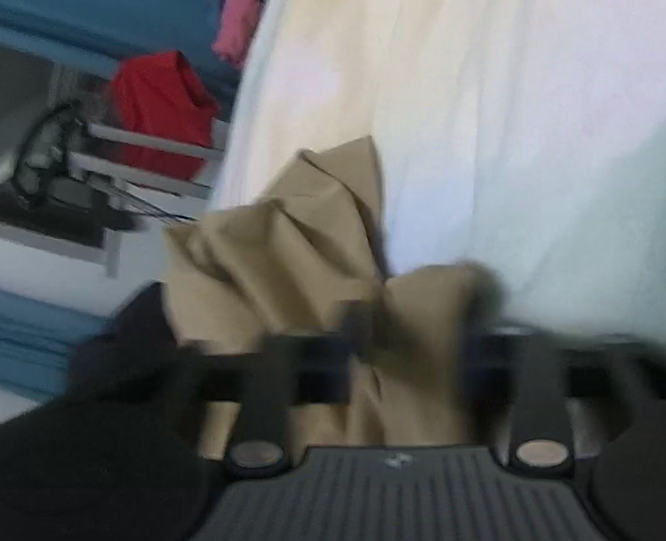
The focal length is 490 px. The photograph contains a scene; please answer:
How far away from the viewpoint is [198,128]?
1190 millimetres

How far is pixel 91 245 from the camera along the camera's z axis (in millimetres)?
1846

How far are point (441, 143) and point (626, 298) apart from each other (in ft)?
0.313

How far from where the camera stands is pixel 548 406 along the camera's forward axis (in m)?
0.065

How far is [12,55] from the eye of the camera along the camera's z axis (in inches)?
55.76

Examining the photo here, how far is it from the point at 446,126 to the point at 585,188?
73mm

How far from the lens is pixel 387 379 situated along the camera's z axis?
0.130 metres

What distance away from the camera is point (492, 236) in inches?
5.38

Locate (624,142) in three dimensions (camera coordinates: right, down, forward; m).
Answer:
(0.066, -0.028, 0.095)

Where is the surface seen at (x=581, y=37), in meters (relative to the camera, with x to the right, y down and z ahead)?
(0.066, -0.062, 0.108)

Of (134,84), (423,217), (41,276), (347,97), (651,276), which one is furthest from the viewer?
(41,276)

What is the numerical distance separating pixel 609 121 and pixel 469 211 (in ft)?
0.188

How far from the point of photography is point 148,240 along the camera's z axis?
1850 mm

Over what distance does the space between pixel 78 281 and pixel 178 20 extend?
1.178 meters

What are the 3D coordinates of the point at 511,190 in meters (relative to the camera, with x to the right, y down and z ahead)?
(0.051, -0.022, 0.131)

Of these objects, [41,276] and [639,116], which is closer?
[639,116]

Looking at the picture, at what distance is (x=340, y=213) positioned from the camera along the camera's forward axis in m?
0.205

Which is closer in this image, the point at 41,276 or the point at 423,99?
the point at 423,99

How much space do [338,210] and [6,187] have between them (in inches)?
45.47

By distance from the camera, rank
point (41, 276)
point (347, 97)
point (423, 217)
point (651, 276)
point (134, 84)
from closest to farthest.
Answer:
point (651, 276), point (423, 217), point (347, 97), point (134, 84), point (41, 276)

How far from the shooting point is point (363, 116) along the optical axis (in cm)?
23.0

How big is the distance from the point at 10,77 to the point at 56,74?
8.55 inches
